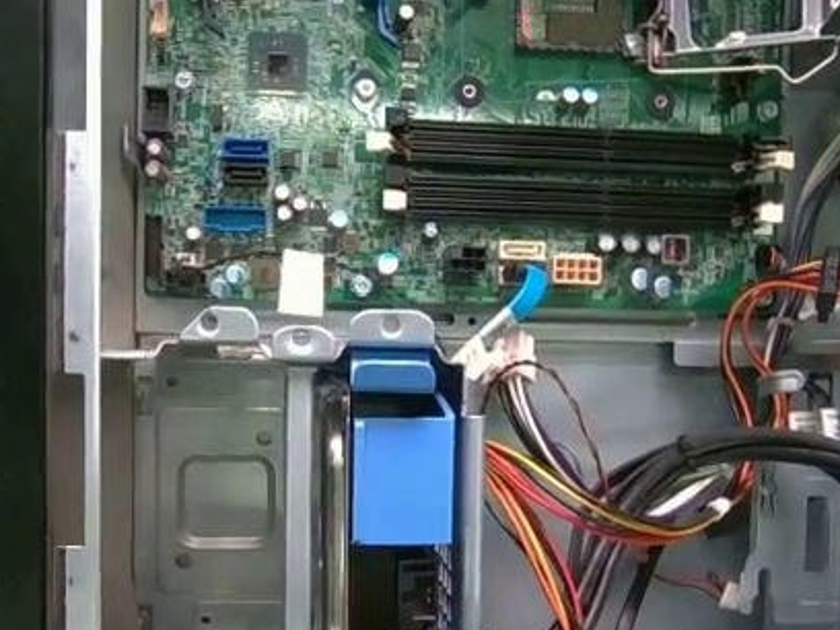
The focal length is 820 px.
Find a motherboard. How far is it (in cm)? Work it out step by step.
Pixel: (398, 85)
Edges: (143, 97), (779, 97)
Apparent size = 779 - 143 = 636 px
True size ≈ 24.2 cm
Distance = focal length · true size / apparent size = 820 · 24.2 / 636 = 31.2 cm
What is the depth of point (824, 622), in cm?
28.2
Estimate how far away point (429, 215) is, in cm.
29.8
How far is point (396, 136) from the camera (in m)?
0.289
